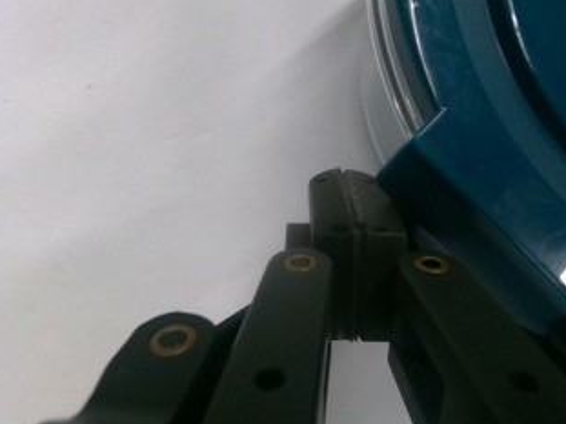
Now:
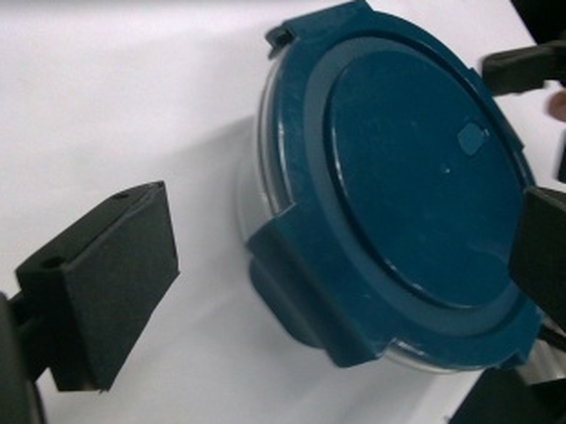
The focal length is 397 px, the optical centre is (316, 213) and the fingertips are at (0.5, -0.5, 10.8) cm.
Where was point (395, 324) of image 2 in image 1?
out of view
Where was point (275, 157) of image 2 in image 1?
[406, 37]
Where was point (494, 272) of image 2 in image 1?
out of view
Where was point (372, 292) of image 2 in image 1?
out of view
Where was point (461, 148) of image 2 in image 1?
out of view
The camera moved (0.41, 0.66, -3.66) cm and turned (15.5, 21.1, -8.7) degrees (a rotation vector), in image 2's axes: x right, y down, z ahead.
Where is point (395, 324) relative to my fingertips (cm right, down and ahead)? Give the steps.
In image 1: out of view, so can't triangulate
Estimated depth ≈ 12.0 cm
Right of the camera = (x - centre x) × depth / focal length = (395 - 316) × 12.0 / 397 = 2.4 cm
Down from the camera = (y - centre y) × depth / focal length = (324 - 213) × 12.0 / 397 = 3.4 cm
From the fingertips = (right, down, depth) - fingertips = (2.4, 3.4, 12.0) - (0.5, -0.5, 10.8) = (1.9, 3.9, 1.2) cm
If I closed now, would that point be between the fingertips? no
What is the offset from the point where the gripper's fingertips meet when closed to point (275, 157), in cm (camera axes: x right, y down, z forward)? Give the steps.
In image 1: (406, 37)
Lens distortion: small
Without the rotation = (406, 37) rotated by (-15.5, -21.1, 8.7) degrees = (272, 161)
Shift in y = 161 - 157 = 4 px, too small to triangulate
Estimated depth ≈ 11.7 cm
Right of the camera = (x - centre x) × depth / focal length = (275 - 316) × 11.7 / 397 = -1.2 cm
Down from the camera = (y - centre y) × depth / focal length = (157 - 213) × 11.7 / 397 = -1.7 cm
From the fingertips = (right, down, depth) - fingertips = (-1.2, -1.7, 11.7) - (0.5, -0.5, 10.8) = (-1.7, -1.2, 0.9) cm
If I closed now, would that point be between the fingertips? maybe
